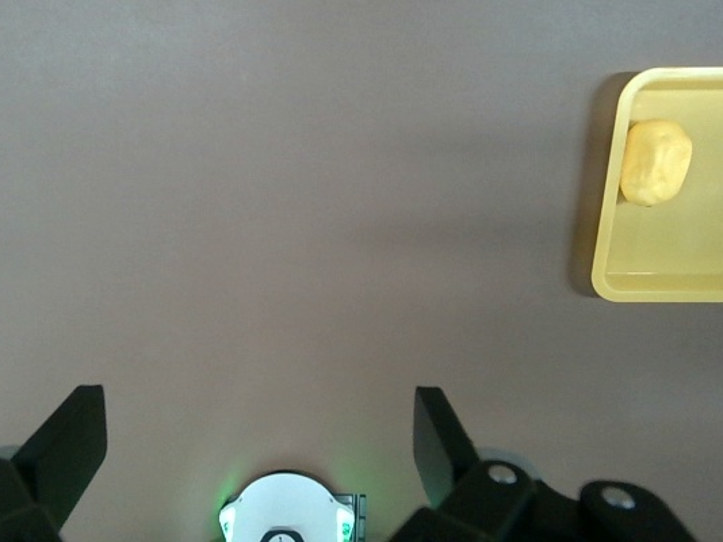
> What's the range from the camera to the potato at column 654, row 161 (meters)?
0.547 m
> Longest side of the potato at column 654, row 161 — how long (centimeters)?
8.9 cm
